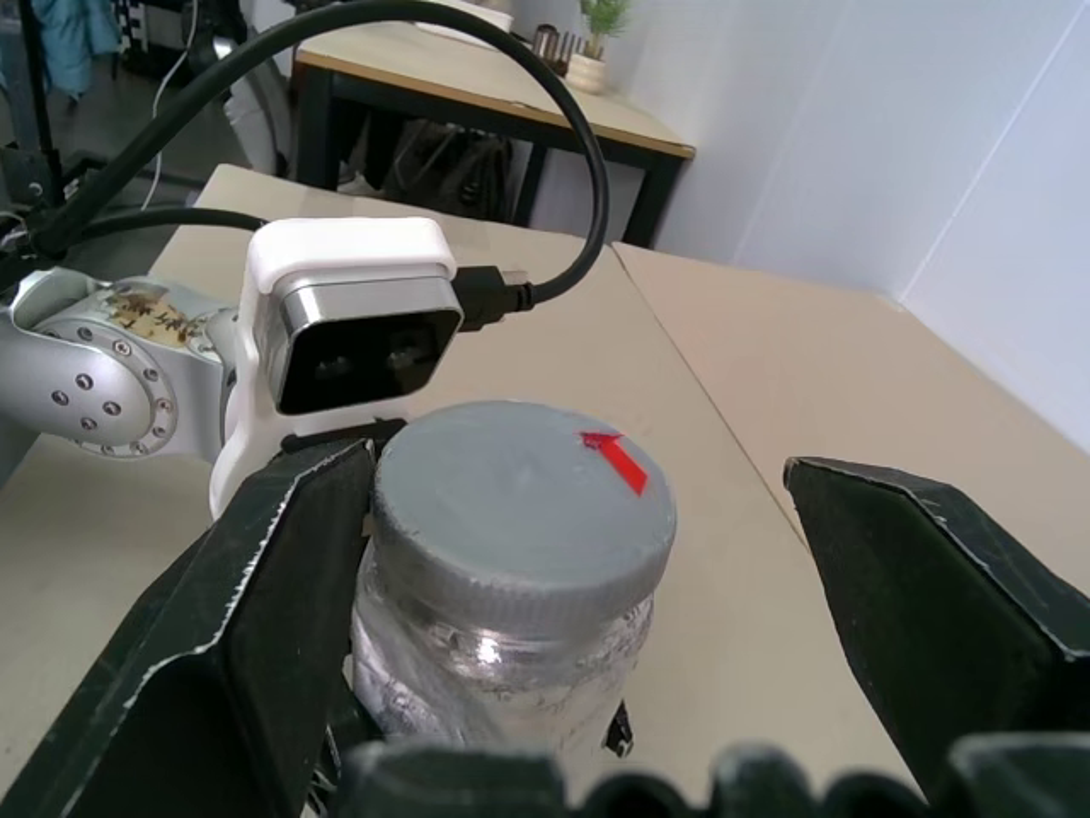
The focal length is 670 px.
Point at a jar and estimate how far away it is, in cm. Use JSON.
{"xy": [513, 570], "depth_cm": 8.4}
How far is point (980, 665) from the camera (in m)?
0.063
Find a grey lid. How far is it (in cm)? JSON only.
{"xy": [508, 527], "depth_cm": 9.1}
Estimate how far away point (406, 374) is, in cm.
16.6
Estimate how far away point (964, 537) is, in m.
0.068
